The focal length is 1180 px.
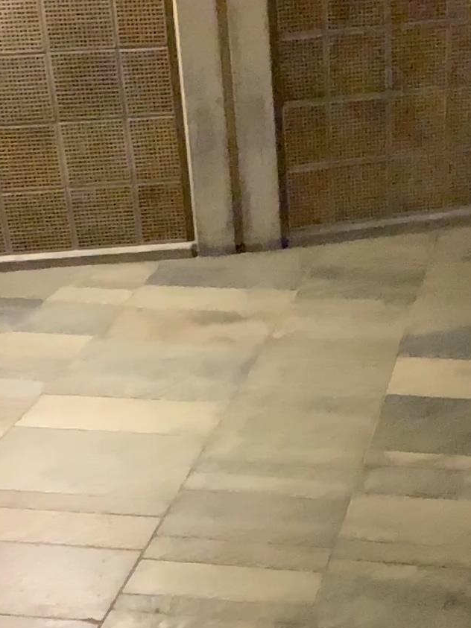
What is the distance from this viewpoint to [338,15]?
15.2 feet

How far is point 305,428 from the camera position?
133 inches

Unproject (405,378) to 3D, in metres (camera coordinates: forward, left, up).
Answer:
(3.64, -0.53, -0.20)

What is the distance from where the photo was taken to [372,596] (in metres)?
2.60

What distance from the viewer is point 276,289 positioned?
4.43 metres

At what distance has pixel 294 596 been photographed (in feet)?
8.63

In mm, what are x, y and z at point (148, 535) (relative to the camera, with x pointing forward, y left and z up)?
(2923, 214, -545)

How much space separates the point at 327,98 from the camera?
15.5 ft

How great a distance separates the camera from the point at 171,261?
4737 millimetres

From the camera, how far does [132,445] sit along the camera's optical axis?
11.0 ft

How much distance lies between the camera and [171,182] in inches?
187
